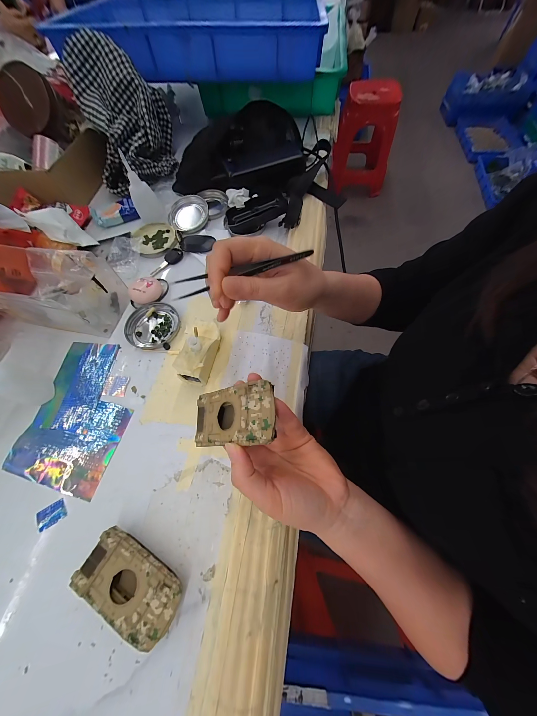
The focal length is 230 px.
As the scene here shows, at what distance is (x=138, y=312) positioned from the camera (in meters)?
0.351

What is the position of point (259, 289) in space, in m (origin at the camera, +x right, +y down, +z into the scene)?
(-0.008, -0.058, 0.193)

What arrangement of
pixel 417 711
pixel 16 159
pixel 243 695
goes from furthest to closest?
pixel 16 159, pixel 417 711, pixel 243 695

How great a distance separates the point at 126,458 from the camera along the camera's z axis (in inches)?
10.74

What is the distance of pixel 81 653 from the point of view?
208 mm

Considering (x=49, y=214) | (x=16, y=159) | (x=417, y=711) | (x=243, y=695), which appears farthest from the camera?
(x=16, y=159)

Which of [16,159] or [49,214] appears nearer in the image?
[49,214]

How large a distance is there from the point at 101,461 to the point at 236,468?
8.08 inches

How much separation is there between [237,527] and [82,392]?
264 millimetres

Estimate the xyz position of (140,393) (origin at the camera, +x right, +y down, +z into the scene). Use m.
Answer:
(-0.172, 0.048, 0.305)

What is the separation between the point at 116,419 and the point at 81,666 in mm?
220

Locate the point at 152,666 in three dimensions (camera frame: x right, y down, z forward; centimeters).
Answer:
(-10.4, 27.6, 20.3)

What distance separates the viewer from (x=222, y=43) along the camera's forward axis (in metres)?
0.405

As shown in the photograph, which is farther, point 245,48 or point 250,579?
point 245,48

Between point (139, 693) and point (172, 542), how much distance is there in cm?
10.5

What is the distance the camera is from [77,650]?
0.209 metres

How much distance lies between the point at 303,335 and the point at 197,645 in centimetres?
34.0

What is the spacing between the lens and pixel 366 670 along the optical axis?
342 mm

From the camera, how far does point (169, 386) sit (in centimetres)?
30.8

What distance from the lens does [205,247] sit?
1.303 feet

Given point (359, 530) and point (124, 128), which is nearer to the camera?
point (359, 530)

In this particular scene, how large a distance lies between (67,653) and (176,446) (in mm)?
192

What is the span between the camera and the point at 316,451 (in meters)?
0.211
